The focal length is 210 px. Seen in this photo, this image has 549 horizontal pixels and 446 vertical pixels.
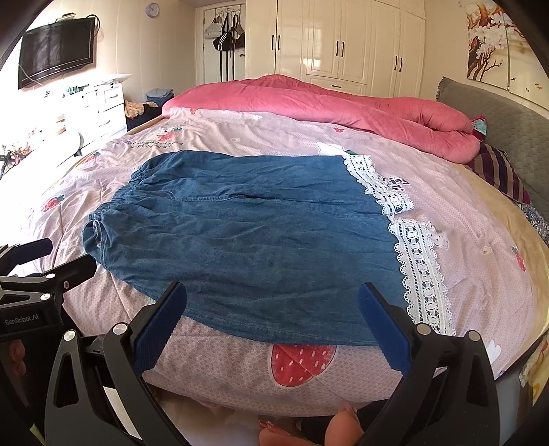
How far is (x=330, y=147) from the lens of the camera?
0.51 m

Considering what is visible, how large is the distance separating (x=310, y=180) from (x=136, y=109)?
186.1cm

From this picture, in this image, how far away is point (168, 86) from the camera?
2164mm

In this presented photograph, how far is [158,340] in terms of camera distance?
7.1cm

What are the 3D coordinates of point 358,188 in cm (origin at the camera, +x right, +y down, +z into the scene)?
(15.7, -6.8, 35.9)

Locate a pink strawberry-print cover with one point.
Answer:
[480, 220]

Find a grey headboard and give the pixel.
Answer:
[508,113]

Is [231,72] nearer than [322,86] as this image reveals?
No

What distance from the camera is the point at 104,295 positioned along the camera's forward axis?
0.19 m

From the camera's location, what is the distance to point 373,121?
66.5 cm

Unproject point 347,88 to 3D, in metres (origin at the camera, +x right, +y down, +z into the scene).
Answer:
(0.970, -1.786, 2.182)

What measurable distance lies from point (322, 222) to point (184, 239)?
7.11 inches

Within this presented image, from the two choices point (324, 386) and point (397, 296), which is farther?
point (397, 296)

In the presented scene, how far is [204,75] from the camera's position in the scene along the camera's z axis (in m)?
2.74

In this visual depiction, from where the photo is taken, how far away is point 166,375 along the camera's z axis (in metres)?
0.15

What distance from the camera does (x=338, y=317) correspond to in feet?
0.58

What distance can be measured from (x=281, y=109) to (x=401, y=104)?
72.2 centimetres

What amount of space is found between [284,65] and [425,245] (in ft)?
9.18

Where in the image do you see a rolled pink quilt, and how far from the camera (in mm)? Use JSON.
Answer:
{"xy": [343, 110], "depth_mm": 675}

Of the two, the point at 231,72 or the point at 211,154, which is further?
the point at 231,72
